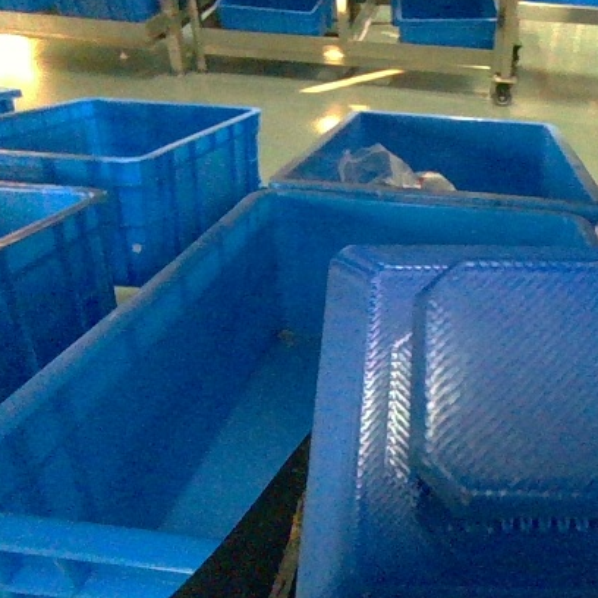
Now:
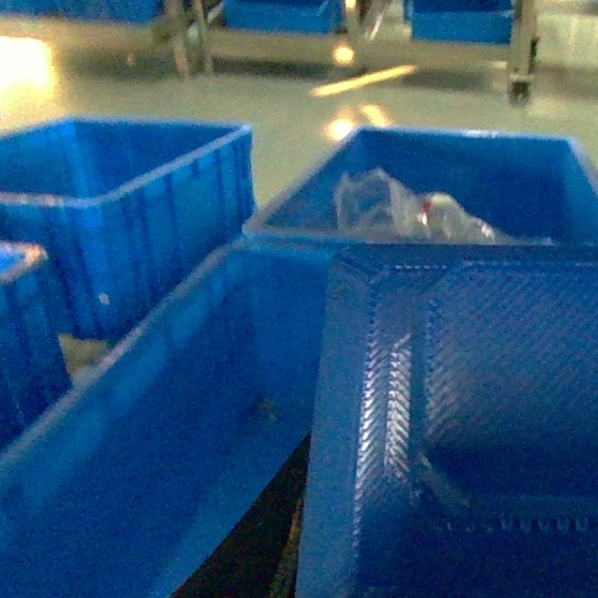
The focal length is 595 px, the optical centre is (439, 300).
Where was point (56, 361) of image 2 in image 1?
[107, 285]
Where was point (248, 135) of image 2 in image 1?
[257, 117]
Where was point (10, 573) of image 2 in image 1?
[126, 392]
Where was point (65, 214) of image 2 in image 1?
[107, 169]
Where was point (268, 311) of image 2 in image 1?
[290, 249]
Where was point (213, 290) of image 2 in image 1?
[249, 222]
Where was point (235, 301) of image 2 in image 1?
[264, 236]
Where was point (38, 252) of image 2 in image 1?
[99, 192]
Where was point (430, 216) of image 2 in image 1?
[424, 186]
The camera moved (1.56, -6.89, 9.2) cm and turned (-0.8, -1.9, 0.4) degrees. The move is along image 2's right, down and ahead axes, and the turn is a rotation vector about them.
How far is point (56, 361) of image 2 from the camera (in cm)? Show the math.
Match in image 1: (107, 285)
Lens distortion: small
Corrected for the turn = (107, 285) rotated by (0.8, 1.9, -0.4) degrees = (132, 279)
Shift in y = 279 - 361 = -82 px
Pixels from centre = 279 - 300 = -21 px
Depth = (focal length × move down - pixels from centre × move ahead) / shift = (595 × (-6.89) - (-21) × 9.2) / (-82) = (-4099.55 - (-193.2)) / (-82) = -3906.35 / (-82) = 47.6 cm
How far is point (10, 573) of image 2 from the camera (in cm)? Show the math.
Match in image 1: (126, 392)
Lens distortion: small
Corrected for the turn = (126, 392) rotated by (0.8, 1.9, -0.4) degrees = (152, 384)
Shift in y = 384 - 573 = -189 px
Pixels from centre = 384 - 300 = 84 px
Depth = (focal length × move down - pixels from centre × move ahead) / shift = (595 × (-6.89) - 84 × 9.2) / (-189) = (-4099.55 - 772.8) / (-189) = -4872.35 / (-189) = 25.8 cm
